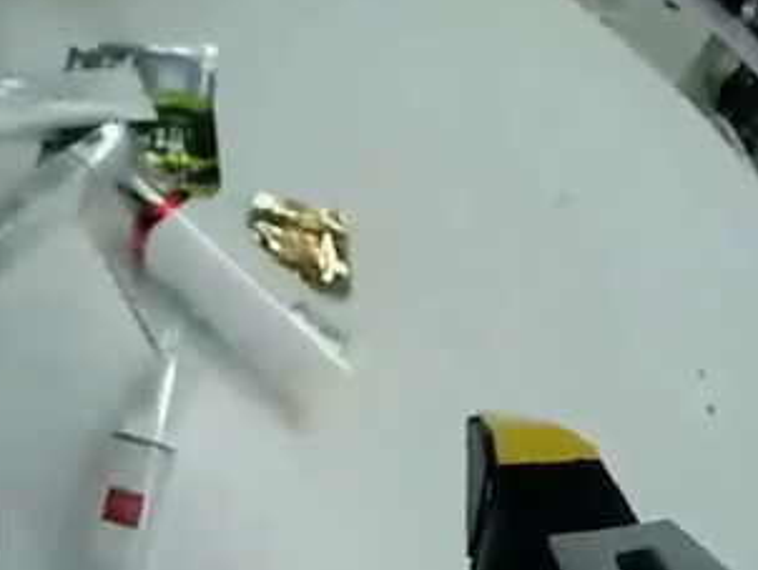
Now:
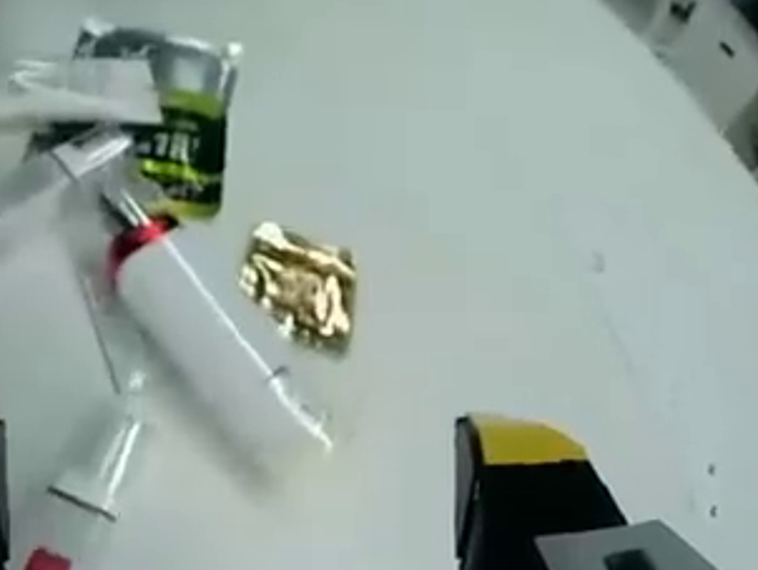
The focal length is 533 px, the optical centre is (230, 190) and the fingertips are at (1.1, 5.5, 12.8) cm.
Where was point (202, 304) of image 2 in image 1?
[221, 265]
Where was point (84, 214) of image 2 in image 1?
[104, 200]
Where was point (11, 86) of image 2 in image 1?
[15, 101]
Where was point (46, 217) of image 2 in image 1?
[71, 205]
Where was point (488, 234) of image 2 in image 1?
[459, 187]
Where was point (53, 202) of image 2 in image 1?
[76, 191]
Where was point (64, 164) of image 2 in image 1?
[80, 159]
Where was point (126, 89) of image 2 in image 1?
[122, 93]
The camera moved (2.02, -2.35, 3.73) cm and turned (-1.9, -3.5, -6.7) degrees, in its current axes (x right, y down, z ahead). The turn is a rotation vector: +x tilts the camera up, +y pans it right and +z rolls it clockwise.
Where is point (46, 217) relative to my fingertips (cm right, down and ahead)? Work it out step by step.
Same point in image 1: (71, 205)
Lens distortion: small
With the camera's turn undone = (71, 205) rotated by (1.9, 3.5, 6.7) degrees = (106, 171)
Disparity in x = 106 − 46 = 60 px
Pixels from centre = 106 − 230 = -124 px
Depth = (focal length × move right − pixels from centre × move ahead) ÷ disparity = (533 × 2.02 − (-124) × 3.73) ÷ 60 = (1076.66 − (-462.52)) ÷ 60 = 1539.18 ÷ 60 = 25.7 cm
Right of the camera ≈ -9.3 cm
Down from the camera ≈ 1.4 cm
From the fingertips = (right, down, depth) − fingertips = (-9.3, 1.4, 25.7) − (1.1, 5.5, 12.8) = (-10.4, -4.1, 12.9) cm
Between the fingers? no
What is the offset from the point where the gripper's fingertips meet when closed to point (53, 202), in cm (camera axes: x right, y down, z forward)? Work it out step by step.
Same point in image 1: (76, 191)
Lens distortion: small
With the camera's turn undone = (76, 191) rotated by (1.9, 3.5, 6.7) degrees = (112, 158)
Disparity in x = 112 − 53 = 59 px
Pixels from centre = 112 − 230 = -118 px
Depth = (focal length × move right − pixels from centre × move ahead) ÷ disparity = (533 × 2.02 − (-118) × 3.73) ÷ 59 = (1076.66 − (-440.14)) ÷ 59 = 1516.8 ÷ 59 = 25.7 cm
Right of the camera ≈ -8.9 cm
Down from the camera ≈ 0.6 cm
From the fingertips = (right, down, depth) − fingertips = (-8.9, 0.6, 25.7) − (1.1, 5.5, 12.8) = (-10.0, -4.9, 12.9) cm
Between the fingers? no
